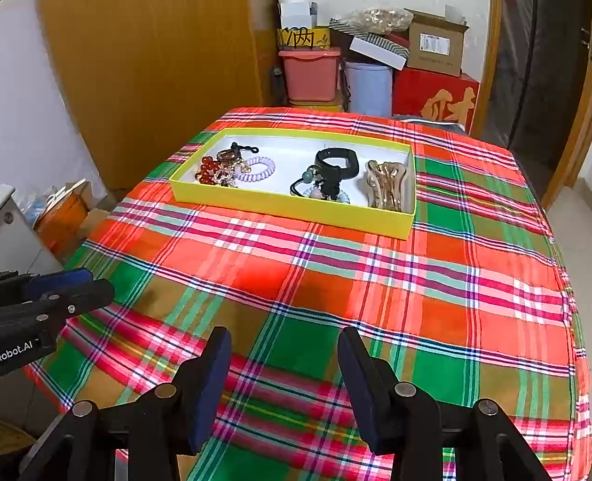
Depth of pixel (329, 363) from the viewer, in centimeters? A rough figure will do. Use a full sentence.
Pixel (329, 363) appears at a camera distance of 20 centimeters.
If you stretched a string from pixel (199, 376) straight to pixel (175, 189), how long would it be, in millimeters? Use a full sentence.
Going straight from pixel (199, 376) to pixel (175, 189) covers 296 millimeters.
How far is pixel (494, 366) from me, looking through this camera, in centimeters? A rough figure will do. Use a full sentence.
From the lens, pixel (494, 366) is about 18 centimeters away.
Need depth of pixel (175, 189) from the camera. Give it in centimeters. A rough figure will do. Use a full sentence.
The distance from the camera to pixel (175, 189) is 33 centimeters.
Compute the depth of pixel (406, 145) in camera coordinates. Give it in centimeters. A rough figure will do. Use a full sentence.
Looking through the camera, pixel (406, 145) is about 36 centimeters away.
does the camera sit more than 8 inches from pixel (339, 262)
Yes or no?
Yes
